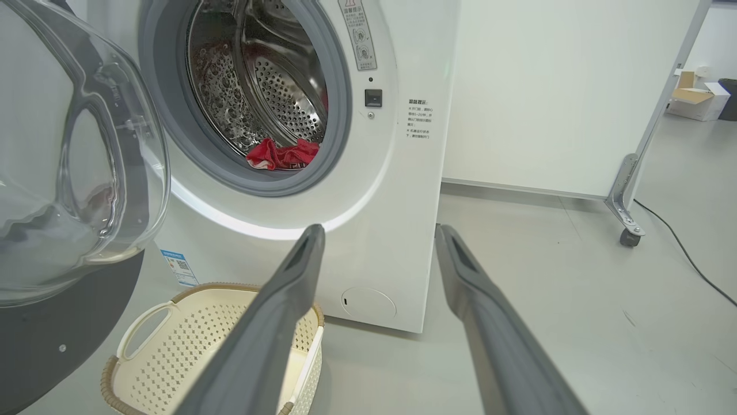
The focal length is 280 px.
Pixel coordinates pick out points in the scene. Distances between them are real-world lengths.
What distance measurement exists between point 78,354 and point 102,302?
6.7cm

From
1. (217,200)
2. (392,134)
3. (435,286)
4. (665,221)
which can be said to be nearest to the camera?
(392,134)

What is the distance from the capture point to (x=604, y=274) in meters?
0.708

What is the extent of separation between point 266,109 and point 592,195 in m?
1.033

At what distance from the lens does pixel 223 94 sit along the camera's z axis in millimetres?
646

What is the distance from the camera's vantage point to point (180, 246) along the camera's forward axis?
56.8cm

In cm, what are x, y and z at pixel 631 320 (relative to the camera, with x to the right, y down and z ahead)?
(57.1, 24.4, 58.9)

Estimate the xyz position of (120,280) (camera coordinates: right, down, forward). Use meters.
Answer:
(-0.312, 0.092, 0.349)

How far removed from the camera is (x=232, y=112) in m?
0.670

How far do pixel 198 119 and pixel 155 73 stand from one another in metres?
0.097

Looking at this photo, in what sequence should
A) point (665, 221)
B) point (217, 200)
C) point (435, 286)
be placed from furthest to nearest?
1. point (665, 221)
2. point (435, 286)
3. point (217, 200)

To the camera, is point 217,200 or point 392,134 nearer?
point 392,134

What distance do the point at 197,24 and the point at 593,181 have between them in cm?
110.1

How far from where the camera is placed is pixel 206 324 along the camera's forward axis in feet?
1.685

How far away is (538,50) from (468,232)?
0.527 m

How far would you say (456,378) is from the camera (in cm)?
49.3

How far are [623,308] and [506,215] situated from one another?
39.7cm

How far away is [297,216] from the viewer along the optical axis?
18.56 inches

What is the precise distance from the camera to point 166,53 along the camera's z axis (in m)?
0.399

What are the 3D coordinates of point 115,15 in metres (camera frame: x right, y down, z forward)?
(-0.340, -0.260, 0.361)

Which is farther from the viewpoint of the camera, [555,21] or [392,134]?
[555,21]

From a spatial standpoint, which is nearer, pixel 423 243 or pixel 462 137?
pixel 423 243

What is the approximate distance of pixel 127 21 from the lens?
363 mm
